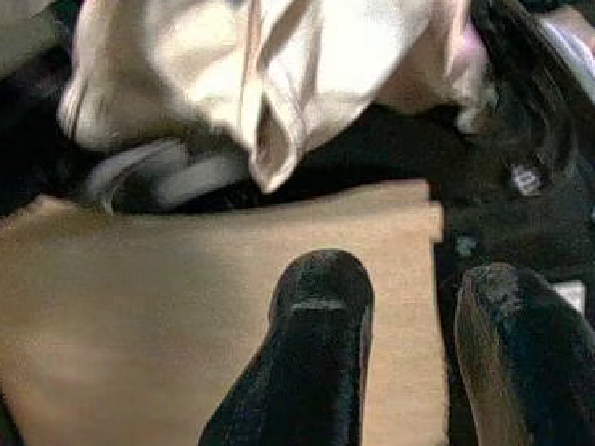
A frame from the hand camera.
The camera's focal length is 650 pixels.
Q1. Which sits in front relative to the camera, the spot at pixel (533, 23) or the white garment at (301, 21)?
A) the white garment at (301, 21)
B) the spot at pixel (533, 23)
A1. A

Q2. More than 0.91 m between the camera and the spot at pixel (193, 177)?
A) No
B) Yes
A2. A

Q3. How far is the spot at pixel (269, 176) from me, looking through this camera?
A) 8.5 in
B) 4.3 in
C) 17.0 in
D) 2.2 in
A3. C

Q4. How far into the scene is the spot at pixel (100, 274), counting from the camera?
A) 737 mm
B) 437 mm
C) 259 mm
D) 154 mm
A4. B

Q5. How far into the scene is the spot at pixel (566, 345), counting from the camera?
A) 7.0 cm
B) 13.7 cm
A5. A

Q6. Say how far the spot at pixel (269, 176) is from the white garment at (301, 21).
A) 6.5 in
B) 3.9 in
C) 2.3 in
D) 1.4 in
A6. B

